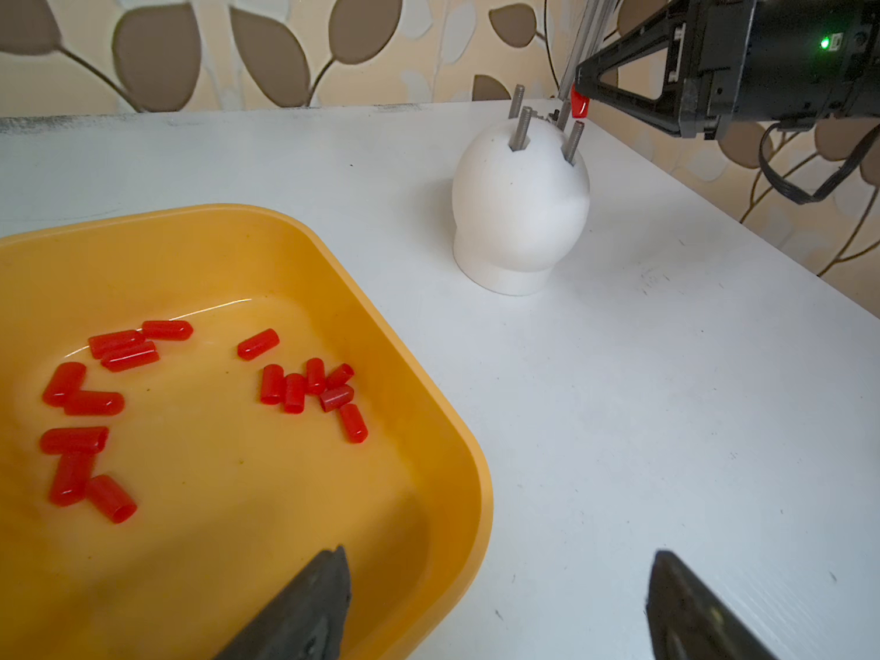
TCP centering move for the yellow tray at (88,609) (inches)	left 6.6; down 2.9
camera-to-yellow tray at (88,609) distance (inches)	6.3
